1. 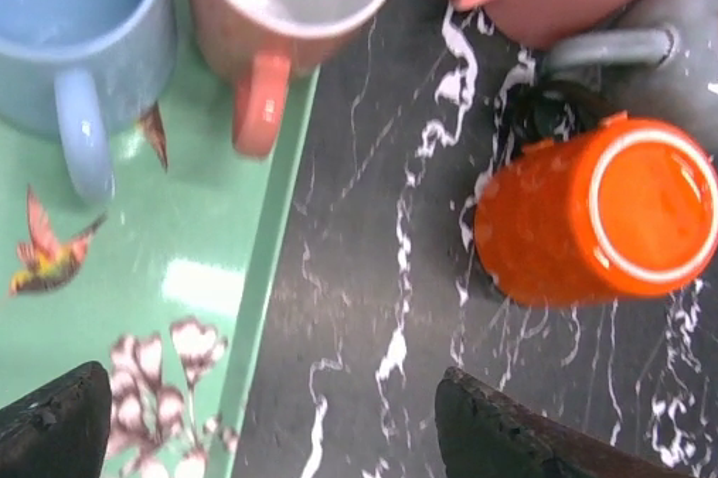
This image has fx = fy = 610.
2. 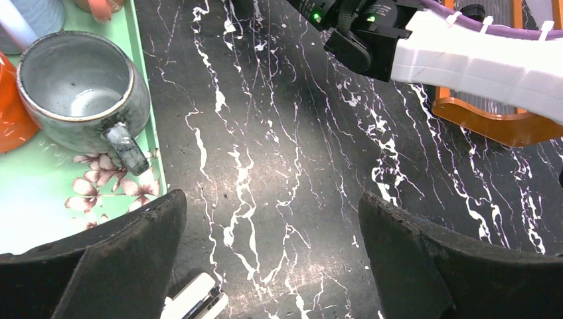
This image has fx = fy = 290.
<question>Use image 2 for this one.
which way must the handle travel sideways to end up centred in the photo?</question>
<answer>right</answer>
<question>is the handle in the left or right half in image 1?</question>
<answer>left</answer>
